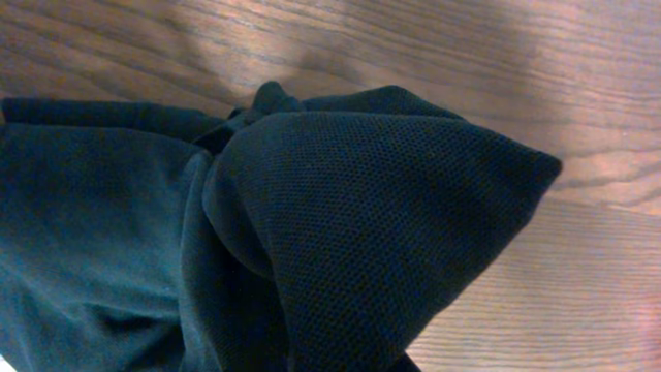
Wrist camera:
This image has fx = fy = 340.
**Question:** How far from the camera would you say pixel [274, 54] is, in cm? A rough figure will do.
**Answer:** 21 cm

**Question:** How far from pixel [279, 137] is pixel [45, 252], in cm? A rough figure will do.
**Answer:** 13 cm

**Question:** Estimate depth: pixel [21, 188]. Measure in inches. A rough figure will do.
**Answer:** 6 in

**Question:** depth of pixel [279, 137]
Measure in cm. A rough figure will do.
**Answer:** 9 cm

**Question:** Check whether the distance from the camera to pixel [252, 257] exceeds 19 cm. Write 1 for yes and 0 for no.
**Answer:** 0

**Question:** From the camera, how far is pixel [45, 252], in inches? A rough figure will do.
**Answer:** 6 in

